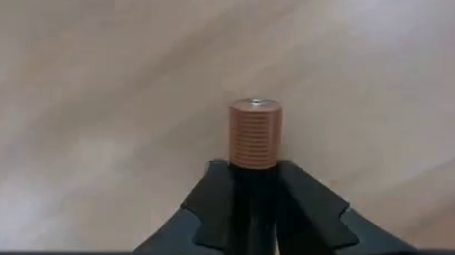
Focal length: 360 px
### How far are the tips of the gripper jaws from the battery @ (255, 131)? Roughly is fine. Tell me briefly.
Straight-line range from the fingertips to the battery @ (255, 131): 0.02 m.

